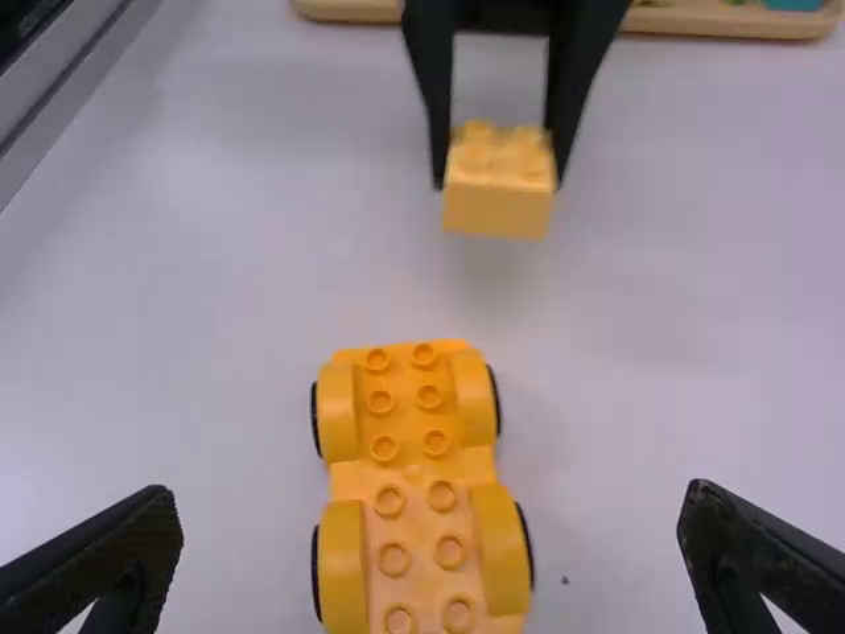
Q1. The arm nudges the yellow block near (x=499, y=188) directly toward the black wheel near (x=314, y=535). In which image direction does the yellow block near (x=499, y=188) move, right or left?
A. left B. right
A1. A.

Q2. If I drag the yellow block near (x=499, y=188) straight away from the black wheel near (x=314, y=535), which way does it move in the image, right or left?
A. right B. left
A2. A.

